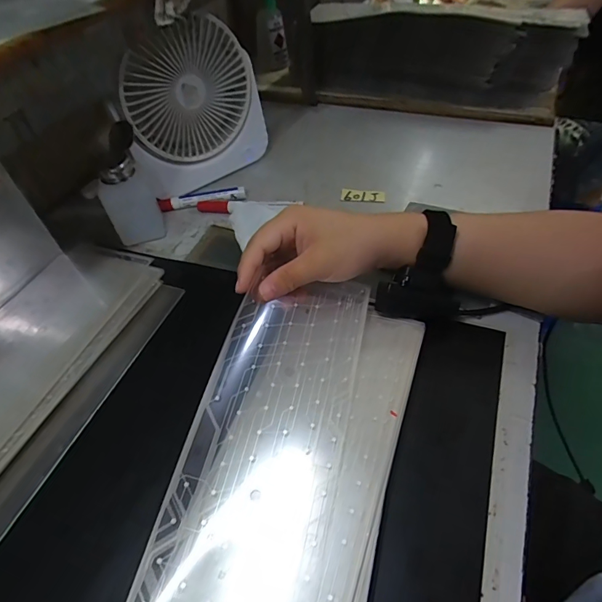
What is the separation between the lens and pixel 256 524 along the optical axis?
0.267 meters

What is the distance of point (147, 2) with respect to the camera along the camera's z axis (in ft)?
1.079

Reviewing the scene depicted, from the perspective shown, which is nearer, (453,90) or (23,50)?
(23,50)

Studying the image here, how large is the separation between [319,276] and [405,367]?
0.106 meters

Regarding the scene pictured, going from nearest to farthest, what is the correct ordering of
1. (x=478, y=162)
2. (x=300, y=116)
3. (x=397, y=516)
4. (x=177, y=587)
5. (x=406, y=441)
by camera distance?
(x=177, y=587), (x=397, y=516), (x=406, y=441), (x=478, y=162), (x=300, y=116)

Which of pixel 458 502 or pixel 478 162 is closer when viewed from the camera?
pixel 458 502

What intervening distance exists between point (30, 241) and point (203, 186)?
225 millimetres

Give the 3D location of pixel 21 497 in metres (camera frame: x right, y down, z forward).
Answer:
(-0.217, 0.152, 0.314)

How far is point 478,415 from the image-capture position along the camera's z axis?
12.75 inches

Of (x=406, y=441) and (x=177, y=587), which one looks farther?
(x=406, y=441)

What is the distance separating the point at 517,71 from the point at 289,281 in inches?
24.03

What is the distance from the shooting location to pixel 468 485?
291 mm

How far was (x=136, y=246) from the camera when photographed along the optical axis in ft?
1.657

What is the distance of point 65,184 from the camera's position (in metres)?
0.615

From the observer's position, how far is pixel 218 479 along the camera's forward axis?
283 mm

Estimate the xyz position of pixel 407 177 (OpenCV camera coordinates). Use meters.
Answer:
(0.149, -0.173, 0.566)

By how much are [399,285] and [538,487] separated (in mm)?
370

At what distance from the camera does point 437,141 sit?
24.26 inches

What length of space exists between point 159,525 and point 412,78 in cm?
73.0

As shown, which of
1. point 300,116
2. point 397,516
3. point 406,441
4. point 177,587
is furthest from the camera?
point 300,116

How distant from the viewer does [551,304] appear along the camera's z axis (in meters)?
0.365

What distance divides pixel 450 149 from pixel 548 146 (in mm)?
137

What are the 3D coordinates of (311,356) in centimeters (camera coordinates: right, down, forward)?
(0.8, 4.6, 33.8)
